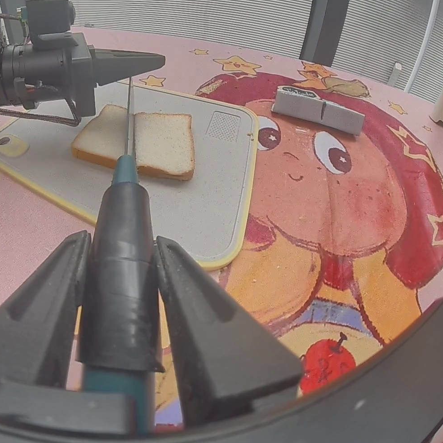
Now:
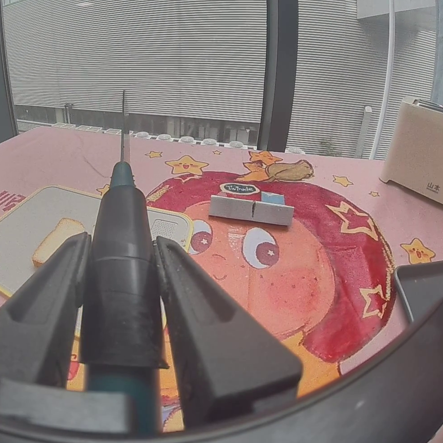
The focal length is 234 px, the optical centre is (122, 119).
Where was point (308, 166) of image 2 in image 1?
[363, 87]
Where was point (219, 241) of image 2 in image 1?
[289, 140]
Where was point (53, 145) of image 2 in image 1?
hidden
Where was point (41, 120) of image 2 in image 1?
hidden
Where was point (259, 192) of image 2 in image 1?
[320, 99]
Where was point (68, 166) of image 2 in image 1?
hidden
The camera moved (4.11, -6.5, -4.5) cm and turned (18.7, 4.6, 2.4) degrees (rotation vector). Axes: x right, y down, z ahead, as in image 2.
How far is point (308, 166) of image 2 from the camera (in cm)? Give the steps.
Same point in image 1: (363, 87)
Lens distortion: too large to triangulate
Depth by eye: about 39.3 cm
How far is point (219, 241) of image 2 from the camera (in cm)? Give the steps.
Same point in image 1: (289, 140)
Lens distortion: too large to triangulate
Depth by eye: about 25.6 cm
